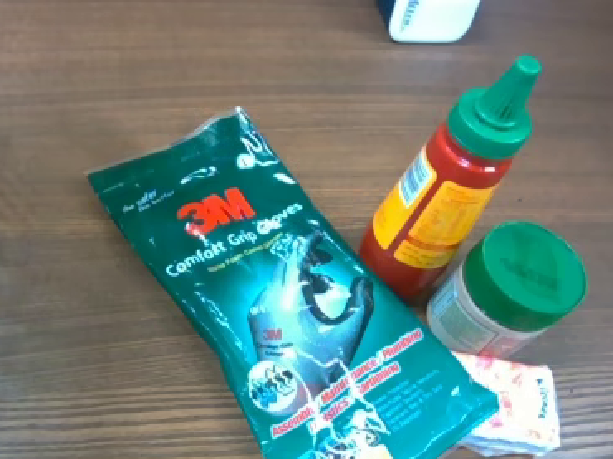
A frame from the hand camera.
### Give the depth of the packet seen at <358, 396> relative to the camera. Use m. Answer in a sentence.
The z-distance from the camera to the packet seen at <358, 396> is 0.321 metres.

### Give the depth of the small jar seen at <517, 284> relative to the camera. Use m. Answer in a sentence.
The z-distance from the camera to the small jar seen at <517, 284> is 0.309 metres.

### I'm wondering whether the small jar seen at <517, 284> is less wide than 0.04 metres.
no

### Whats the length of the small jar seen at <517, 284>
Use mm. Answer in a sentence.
At its longest, the small jar seen at <517, 284> measures roughly 93 millimetres.

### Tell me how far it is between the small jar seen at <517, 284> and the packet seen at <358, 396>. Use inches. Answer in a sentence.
The distance separating the small jar seen at <517, 284> and the packet seen at <358, 396> is roughly 4.4 inches.

